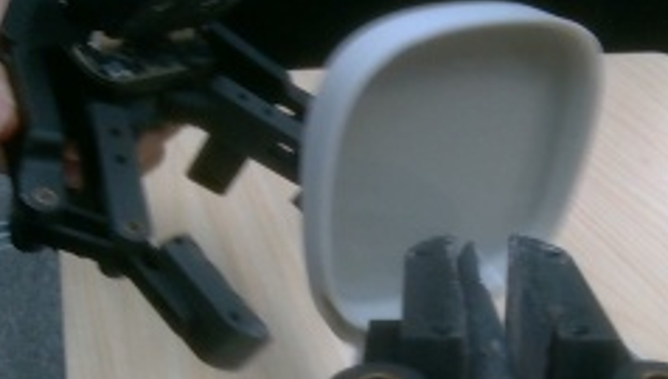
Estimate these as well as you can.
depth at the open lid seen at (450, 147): 14.2 cm
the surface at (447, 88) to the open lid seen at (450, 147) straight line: 1.6 cm
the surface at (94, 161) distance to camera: 19.5 cm
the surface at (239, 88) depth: 24.4 cm
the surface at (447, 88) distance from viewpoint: 13.2 cm
